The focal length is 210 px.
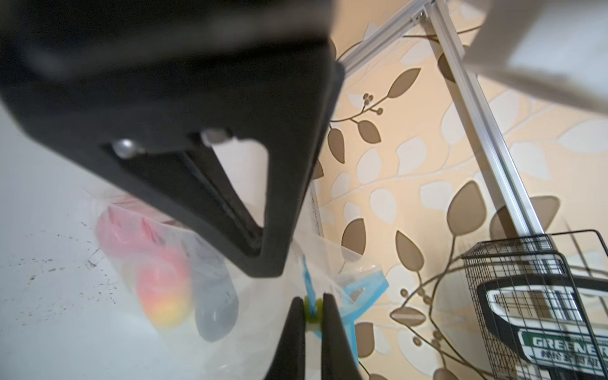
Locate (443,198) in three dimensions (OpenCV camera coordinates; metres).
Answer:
(0.268, 0.026, 0.436)

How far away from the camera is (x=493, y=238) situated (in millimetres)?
382

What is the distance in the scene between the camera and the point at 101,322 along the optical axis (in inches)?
9.98

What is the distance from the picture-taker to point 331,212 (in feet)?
2.017

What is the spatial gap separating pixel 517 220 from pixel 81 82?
48.3cm

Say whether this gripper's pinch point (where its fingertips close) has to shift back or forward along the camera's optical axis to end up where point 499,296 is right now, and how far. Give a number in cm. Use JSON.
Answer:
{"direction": "forward", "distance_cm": 16.3}

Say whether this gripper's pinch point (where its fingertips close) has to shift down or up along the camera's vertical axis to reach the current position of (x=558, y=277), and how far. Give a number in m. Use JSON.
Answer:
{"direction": "down", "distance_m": 0.041}

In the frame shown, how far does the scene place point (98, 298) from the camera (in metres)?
0.258

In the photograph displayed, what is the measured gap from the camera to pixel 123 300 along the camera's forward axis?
0.272 meters

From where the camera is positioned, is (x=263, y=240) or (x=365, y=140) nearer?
(x=263, y=240)

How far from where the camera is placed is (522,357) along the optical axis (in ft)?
0.788

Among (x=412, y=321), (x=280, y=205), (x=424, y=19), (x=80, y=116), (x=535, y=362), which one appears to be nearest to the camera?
(x=80, y=116)

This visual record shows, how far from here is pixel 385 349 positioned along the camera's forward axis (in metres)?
0.489

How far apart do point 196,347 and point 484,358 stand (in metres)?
0.480

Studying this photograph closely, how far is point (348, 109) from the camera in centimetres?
60.9

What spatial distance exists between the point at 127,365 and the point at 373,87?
26.06 inches

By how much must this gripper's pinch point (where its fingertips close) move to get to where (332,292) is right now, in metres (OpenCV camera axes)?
(0.020, 0.043, 0.104)

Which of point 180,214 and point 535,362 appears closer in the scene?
point 180,214

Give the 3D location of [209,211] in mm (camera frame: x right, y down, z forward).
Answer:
(-35, 9, 74)

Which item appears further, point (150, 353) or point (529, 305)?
point (150, 353)

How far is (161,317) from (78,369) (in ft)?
0.254

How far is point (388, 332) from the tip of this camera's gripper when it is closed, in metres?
0.504

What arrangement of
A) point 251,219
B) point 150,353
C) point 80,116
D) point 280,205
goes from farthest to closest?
1. point 150,353
2. point 251,219
3. point 280,205
4. point 80,116

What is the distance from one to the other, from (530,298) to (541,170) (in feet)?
0.725

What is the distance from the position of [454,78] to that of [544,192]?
0.826 ft

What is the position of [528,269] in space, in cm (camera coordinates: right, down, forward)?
(24.6, 9.1, 24.4)

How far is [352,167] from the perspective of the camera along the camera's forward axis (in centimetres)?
58.0
